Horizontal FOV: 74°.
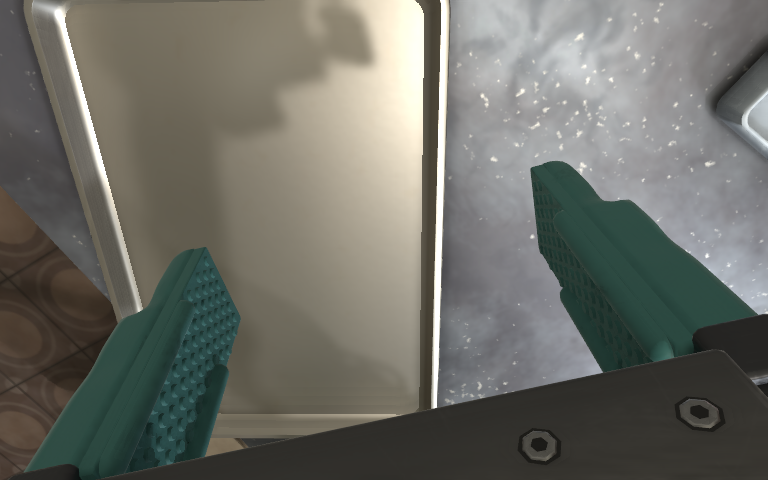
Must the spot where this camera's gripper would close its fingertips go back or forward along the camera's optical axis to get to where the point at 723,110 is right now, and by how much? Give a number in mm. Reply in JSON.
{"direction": "forward", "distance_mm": 190}

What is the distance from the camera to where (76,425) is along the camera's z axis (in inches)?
3.71

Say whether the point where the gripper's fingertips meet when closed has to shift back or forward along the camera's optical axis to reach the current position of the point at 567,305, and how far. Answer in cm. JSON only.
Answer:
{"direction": "back", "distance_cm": 2.7}

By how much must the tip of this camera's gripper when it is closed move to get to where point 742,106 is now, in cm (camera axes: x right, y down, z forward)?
(23.0, -8.7, 17.3)

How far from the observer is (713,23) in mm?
332

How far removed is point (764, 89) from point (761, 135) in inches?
2.17

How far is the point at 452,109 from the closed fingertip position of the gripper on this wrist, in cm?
23.3

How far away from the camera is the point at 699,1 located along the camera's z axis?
0.33 meters

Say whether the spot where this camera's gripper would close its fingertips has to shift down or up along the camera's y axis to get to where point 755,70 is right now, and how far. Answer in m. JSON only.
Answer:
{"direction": "up", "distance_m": 0.112}

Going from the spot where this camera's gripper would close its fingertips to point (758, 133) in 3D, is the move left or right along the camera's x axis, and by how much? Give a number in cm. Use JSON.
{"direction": "right", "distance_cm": 26.5}

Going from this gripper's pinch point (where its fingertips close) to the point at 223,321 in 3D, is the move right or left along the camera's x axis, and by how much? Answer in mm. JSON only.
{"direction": "left", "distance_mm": 44}

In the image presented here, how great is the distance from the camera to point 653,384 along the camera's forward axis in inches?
2.41

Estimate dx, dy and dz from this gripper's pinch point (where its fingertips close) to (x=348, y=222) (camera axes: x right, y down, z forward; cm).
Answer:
(-2.5, -1.6, 24.7)

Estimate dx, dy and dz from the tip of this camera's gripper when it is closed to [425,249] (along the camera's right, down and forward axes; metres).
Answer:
(0.035, 0.005, 0.254)

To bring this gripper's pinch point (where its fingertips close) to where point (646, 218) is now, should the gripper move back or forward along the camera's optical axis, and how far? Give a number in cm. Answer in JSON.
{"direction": "back", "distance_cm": 4.6}

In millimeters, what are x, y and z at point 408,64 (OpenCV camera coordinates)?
(17, -119, 347)

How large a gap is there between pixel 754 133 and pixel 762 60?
5.0 centimetres

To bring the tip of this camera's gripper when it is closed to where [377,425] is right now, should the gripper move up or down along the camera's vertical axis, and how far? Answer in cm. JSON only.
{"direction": "down", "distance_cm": 2.2}

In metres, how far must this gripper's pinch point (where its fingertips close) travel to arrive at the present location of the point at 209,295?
0.05

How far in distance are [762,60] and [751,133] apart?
5.0 cm
